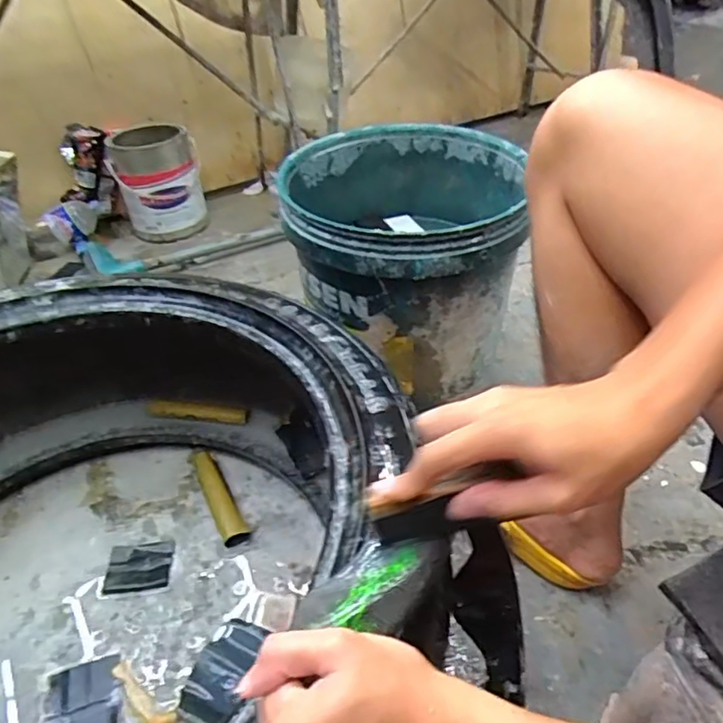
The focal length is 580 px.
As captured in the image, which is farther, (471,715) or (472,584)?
(472,584)

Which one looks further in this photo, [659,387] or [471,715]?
[659,387]

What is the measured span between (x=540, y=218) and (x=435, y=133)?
1.288 ft

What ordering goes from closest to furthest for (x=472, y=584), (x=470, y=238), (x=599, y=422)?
(x=599, y=422)
(x=472, y=584)
(x=470, y=238)

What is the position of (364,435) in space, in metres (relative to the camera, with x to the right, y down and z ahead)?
(0.003, 0.060, 0.474)

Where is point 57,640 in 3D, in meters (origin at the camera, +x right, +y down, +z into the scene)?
(-0.318, 0.291, 0.609)

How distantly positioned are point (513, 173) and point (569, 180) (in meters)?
0.324

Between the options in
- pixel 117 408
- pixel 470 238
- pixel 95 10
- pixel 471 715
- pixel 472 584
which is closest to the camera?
pixel 471 715

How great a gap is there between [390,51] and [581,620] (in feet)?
4.099

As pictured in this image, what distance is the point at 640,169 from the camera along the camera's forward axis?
15.78 inches

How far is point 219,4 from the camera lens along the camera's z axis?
114.7 cm

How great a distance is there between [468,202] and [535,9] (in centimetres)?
115.7

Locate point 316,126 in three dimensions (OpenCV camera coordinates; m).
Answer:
(-0.096, -0.509, 1.259)

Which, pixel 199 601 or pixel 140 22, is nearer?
pixel 199 601

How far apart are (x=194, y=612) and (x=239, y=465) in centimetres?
19.8

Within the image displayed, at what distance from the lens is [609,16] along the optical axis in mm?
1483

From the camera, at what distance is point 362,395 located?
0.509m

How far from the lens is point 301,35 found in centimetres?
125.5

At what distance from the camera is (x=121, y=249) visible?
4.003 feet

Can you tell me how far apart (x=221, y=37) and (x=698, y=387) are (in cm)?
121.1

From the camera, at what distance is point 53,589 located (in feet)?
2.146

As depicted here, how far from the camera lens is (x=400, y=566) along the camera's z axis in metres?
0.332

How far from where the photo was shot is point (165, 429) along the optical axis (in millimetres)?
787
